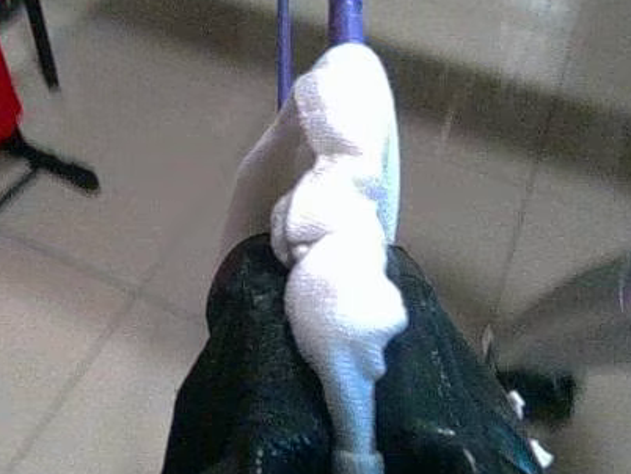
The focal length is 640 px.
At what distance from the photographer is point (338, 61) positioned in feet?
0.261

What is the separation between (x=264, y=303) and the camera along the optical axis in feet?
0.224

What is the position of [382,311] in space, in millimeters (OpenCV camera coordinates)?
(6, 7, 64)

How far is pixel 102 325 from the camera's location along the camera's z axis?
98.5cm

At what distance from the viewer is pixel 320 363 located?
2.47 inches

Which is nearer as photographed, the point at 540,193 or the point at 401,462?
the point at 401,462

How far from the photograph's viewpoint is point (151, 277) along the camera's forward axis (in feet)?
3.421

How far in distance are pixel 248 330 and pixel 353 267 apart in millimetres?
13

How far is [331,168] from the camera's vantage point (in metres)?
0.075

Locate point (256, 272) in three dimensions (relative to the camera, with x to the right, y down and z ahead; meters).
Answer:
(-0.007, 0.004, 0.072)

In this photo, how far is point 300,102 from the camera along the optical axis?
0.079 meters

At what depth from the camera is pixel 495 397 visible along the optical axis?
2.58 inches

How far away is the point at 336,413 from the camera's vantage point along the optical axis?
2.43 inches

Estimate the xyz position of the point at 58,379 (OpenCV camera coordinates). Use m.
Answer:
(-0.385, 0.214, 0.930)

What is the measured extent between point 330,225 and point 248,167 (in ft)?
0.108

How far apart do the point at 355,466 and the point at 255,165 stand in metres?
0.047

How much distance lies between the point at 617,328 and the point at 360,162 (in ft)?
1.942
